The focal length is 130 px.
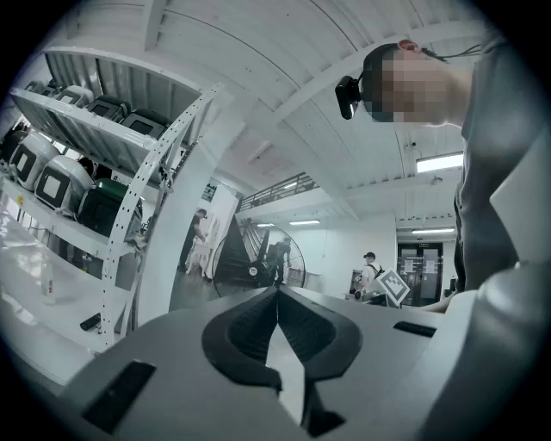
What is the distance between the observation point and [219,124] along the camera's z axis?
0.971 m

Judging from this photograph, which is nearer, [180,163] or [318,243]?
[180,163]

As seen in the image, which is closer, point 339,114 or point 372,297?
point 372,297

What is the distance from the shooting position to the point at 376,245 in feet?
8.756

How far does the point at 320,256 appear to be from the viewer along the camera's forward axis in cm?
360.9

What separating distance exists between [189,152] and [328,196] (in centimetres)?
279.3

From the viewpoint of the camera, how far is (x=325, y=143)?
1687 millimetres

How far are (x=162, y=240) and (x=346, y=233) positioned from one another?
148.69 inches

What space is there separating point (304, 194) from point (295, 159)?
1.726 meters

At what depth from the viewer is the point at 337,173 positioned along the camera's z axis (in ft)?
7.331

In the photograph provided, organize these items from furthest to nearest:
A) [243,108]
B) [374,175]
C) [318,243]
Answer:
[318,243]
[374,175]
[243,108]

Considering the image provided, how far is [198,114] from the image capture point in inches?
24.89

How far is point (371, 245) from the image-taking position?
275.5 cm

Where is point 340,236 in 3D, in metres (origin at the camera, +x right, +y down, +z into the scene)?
(1.855, 0.408, 3.410)

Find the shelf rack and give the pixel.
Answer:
[126, 214]

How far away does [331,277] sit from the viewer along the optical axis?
3.160m

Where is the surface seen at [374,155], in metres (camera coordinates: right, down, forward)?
(1.521, -1.007, 1.555)

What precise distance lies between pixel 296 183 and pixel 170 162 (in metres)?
3.891
